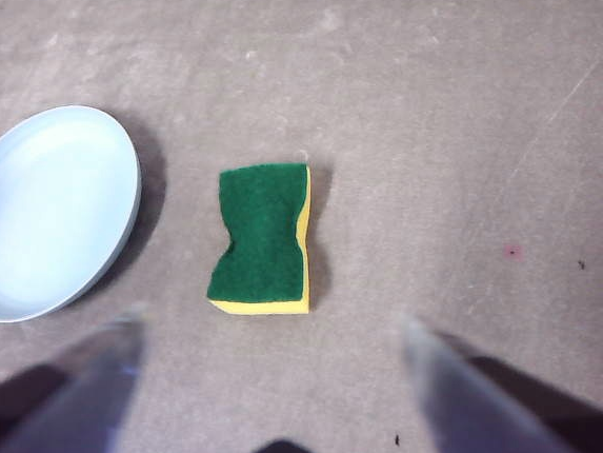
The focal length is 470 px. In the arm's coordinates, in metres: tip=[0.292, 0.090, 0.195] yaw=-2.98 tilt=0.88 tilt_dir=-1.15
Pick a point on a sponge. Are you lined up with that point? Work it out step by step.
Sponge: pixel (260, 275)
Spot straight below the gripper: (360, 402)
Gap right in the image ≈ -0.054 m
Gap up in the image ≈ 0.074 m
Image right, in the arm's axes = (cos(yaw), sin(yaw)) = (cos(-2.98), sin(-2.98)) = (-0.987, -0.161)
Image up, in the arm's axes = (-sin(yaw), cos(yaw)) = (0.161, -0.987)
Move = gap right × image right + gap up × image up = -0.054 × (-0.987, -0.161) + 0.074 × (0.161, -0.987) = (0.065, -0.064) m
Goal = tip + move = (0.292, 0.090) + (0.065, -0.064) = (0.357, 0.026) m
Length of the move = √(0.065² + (-0.064)²) = 0.091 m
Lined up (within 0.02 m)? 0.091 ≥ 0.02, so no
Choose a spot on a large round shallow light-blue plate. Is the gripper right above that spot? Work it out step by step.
Large round shallow light-blue plate: pixel (45, 208)
Spot straight below the gripper: (360, 402)
Gap right in the image ≈ -0.271 m
Gap up in the image ≈ 0.171 m
Image right, in the arm's axes = (cos(yaw), sin(yaw)) = (cos(-2.98), sin(-2.98)) = (-0.987, -0.161)
Image up, in the arm's axes = (-sin(yaw), cos(yaw)) = (0.161, -0.987)
Move = gap right × image right + gap up × image up = -0.271 × (-0.987, -0.161) + 0.171 × (0.161, -0.987) = (0.295, -0.125) m
Goal = tip + move = (0.292, 0.090) + (0.295, -0.125) = (0.587, -0.035) m
Length of the move = √(0.295² + (-0.125)²) = 0.320 m
Lined up (within 0.02 m)? 0.320 ≥ 0.02, so no
